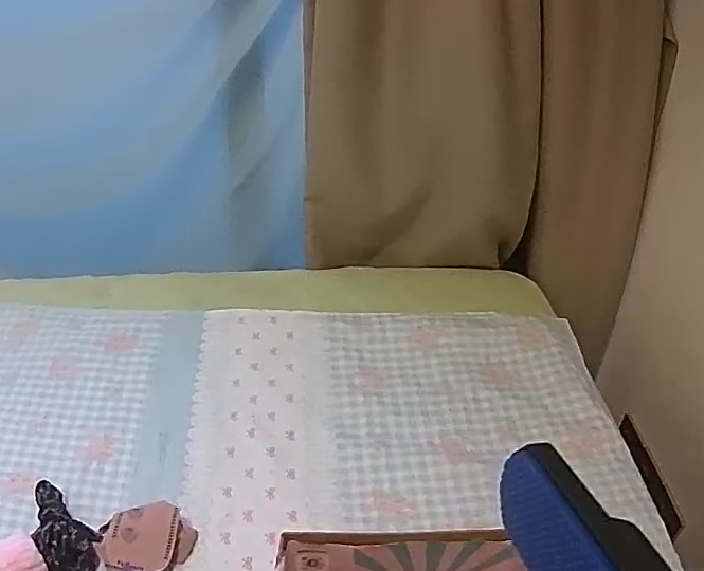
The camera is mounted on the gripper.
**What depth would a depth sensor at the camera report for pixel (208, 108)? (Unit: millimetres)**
Pixel (208, 108) appears at a camera distance of 1095mm.

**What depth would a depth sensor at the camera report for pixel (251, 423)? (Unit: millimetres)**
Pixel (251, 423) appears at a camera distance of 746mm.

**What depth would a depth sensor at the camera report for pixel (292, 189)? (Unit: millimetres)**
Pixel (292, 189) appears at a camera distance of 1192mm.

